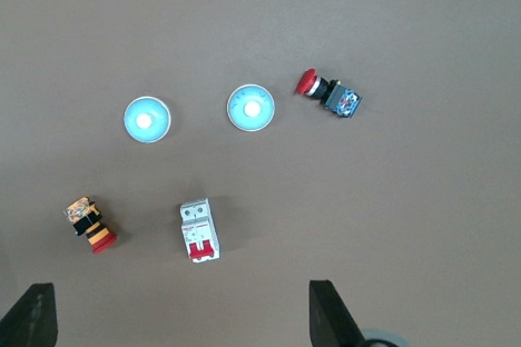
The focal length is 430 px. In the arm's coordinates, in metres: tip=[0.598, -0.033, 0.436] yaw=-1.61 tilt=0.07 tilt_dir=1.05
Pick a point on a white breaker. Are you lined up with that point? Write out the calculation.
White breaker: at (199, 230)
Where the gripper would land: (218, 148)
Gap right in the image ≈ -0.023 m
Gap up in the image ≈ -0.098 m
Image right, in the arm's axes = (cos(yaw), sin(yaw)) = (cos(-1.61), sin(-1.61)) = (-0.039, -0.999)
Image up, in the arm's axes = (-sin(yaw), cos(yaw)) = (0.999, -0.039)
Move = gap right · image right + gap up · image up = -0.023 · (-0.039, -0.999) + (-0.098) · (0.999, -0.039) = (-0.097, 0.027) m
New position = tip + move = (0.598, -0.033) + (-0.097, 0.027) = (0.501, -0.006) m
Distance to move = √((-0.097)² + 0.027²) = 0.101 m
Lined up (within 0.02 m)? 0.101 ≥ 0.02, so no
